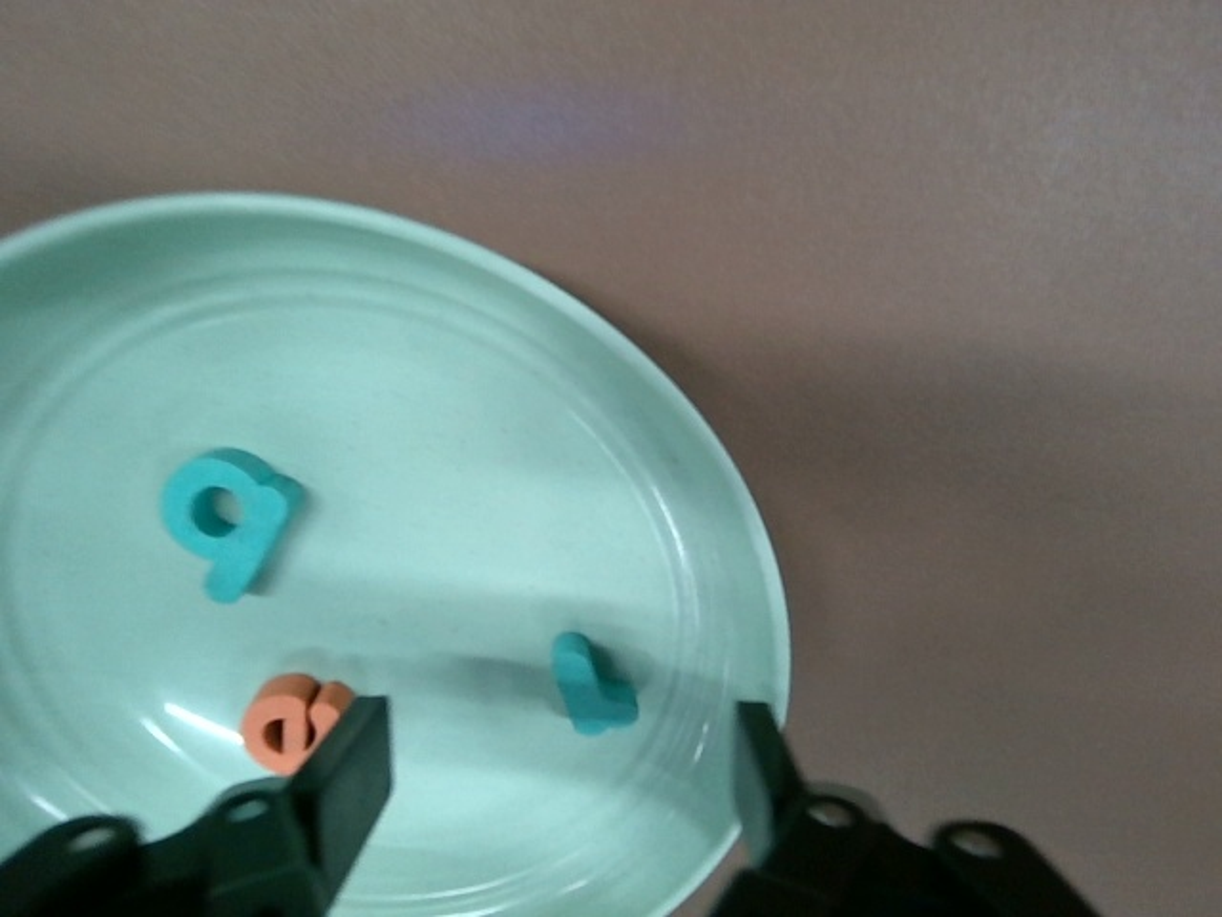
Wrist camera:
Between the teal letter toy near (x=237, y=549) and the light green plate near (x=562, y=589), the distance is 7.1 centimeters.
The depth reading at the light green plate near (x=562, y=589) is 17.1 centimeters.
